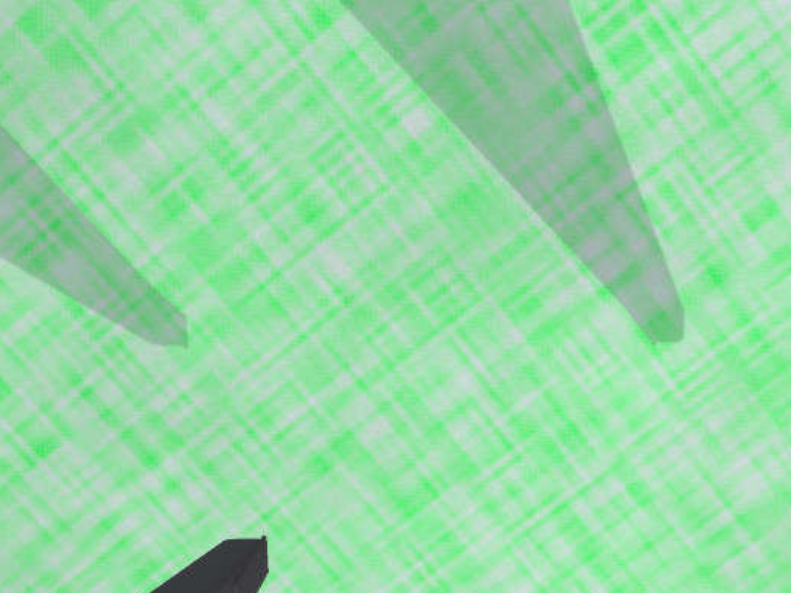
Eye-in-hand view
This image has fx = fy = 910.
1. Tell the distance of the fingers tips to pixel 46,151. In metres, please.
Around 0.122 m.
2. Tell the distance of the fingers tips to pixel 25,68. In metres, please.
Around 0.132 m.
